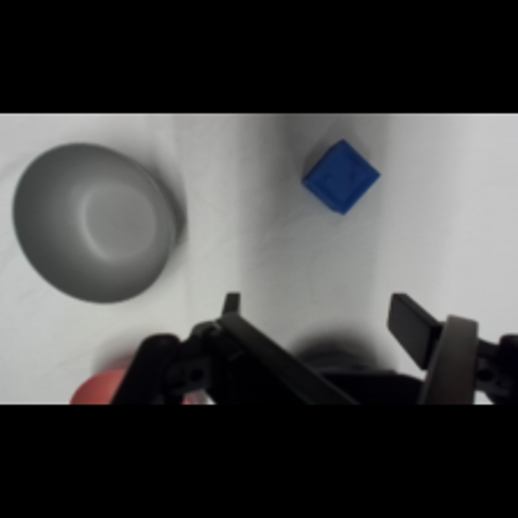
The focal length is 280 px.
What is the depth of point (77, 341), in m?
0.406
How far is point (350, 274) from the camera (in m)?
0.369
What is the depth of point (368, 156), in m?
0.333
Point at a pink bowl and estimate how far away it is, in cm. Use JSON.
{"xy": [105, 387], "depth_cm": 39.9}
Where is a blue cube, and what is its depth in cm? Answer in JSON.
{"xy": [341, 176], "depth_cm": 29.4}
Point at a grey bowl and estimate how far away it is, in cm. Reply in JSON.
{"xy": [95, 223], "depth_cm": 35.7}
